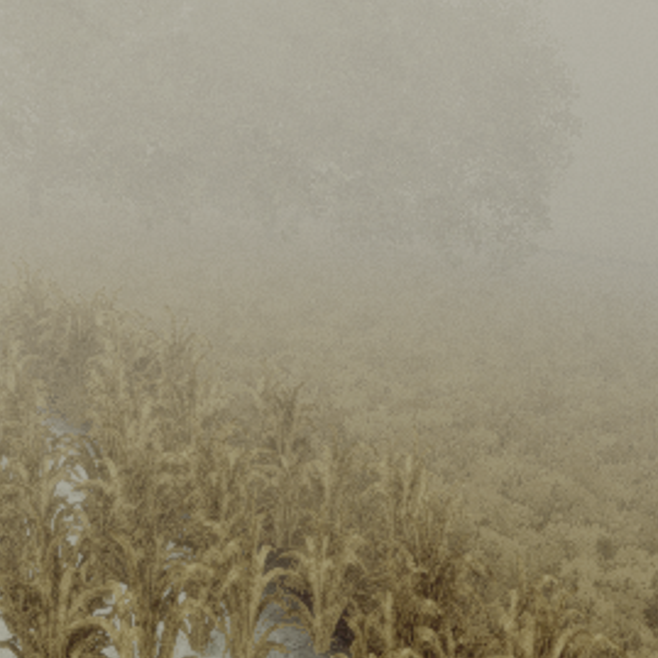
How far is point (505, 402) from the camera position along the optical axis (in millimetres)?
15818

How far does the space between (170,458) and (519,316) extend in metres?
18.6

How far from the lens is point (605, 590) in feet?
29.5

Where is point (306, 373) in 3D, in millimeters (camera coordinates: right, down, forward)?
(-359, 916, 15696)

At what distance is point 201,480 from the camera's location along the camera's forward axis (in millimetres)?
8467

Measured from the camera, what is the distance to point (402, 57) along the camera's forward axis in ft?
104

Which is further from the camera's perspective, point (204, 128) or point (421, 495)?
point (204, 128)

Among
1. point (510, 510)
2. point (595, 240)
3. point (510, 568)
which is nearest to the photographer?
point (510, 568)

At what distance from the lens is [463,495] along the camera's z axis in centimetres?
1133

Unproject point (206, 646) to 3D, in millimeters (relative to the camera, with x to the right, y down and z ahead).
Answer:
(-1199, 3235, 7930)

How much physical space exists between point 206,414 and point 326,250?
83.2 ft

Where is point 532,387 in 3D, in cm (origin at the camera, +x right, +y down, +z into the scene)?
(488, 142, 1809)

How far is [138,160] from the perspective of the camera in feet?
97.4

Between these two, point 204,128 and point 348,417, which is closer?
point 348,417

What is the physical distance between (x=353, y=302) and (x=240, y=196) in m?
9.81

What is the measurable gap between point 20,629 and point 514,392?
11416 millimetres

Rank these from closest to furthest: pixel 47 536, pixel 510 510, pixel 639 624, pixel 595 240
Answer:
pixel 47 536, pixel 639 624, pixel 510 510, pixel 595 240

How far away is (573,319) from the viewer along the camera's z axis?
87.6ft

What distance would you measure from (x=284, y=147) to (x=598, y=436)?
1887 centimetres

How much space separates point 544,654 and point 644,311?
28.4m

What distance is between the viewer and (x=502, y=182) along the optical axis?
34370mm

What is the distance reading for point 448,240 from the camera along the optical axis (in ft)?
106

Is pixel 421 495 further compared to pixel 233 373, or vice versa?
pixel 233 373
